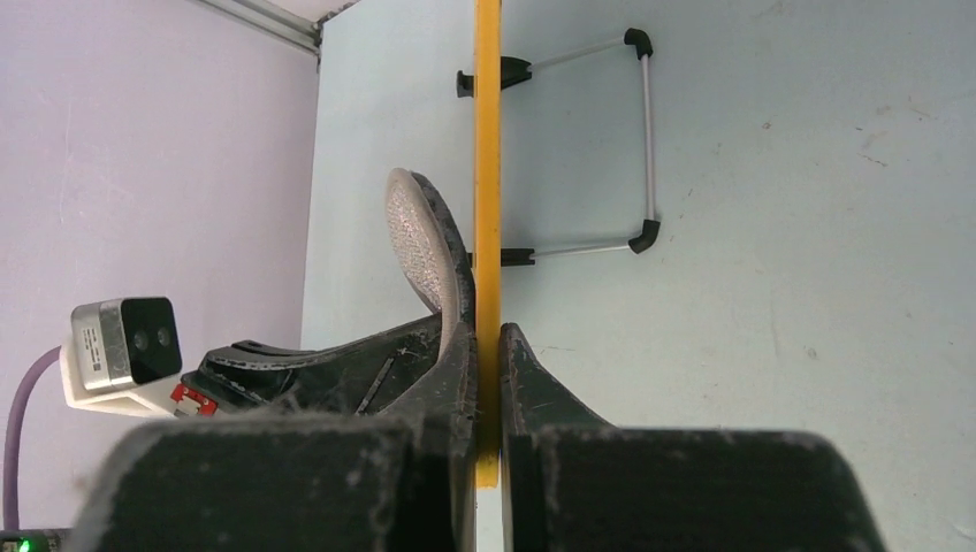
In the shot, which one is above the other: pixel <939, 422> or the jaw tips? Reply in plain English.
In the shot, the jaw tips are above pixel <939, 422>.
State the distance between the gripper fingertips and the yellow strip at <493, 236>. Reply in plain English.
Approximately 3.5 cm.
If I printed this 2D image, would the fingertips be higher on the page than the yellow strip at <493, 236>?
No.
